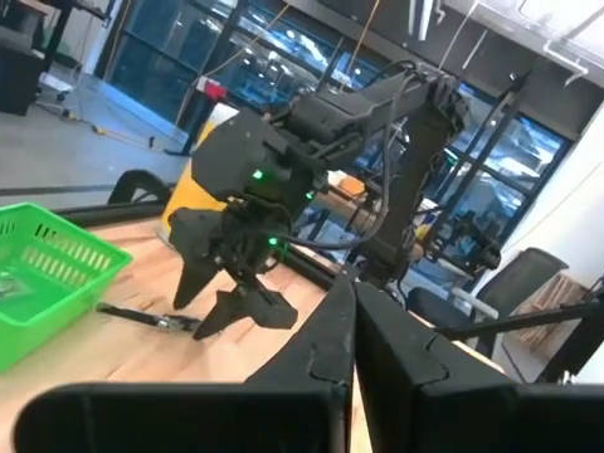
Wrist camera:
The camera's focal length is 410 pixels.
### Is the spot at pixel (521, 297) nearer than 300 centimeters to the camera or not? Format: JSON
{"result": true}

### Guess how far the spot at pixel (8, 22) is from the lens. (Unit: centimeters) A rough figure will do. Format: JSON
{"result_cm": 303}

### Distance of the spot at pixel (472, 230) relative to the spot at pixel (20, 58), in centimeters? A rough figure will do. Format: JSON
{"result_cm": 316}

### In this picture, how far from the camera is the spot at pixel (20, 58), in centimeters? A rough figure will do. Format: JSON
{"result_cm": 289}

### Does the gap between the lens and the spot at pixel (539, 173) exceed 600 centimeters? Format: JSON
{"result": false}

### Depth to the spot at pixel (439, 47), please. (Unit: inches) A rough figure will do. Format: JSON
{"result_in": 147}

